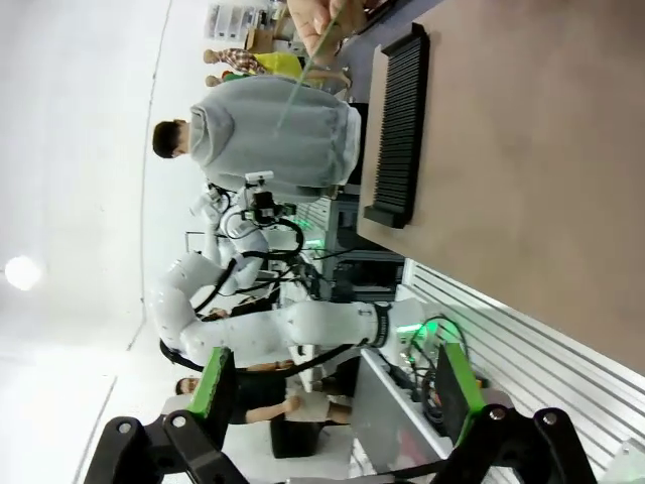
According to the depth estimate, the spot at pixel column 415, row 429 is 0.87 meters from the camera.
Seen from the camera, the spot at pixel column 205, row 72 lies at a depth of 4.58 meters.
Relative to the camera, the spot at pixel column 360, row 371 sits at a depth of 1.26 meters.
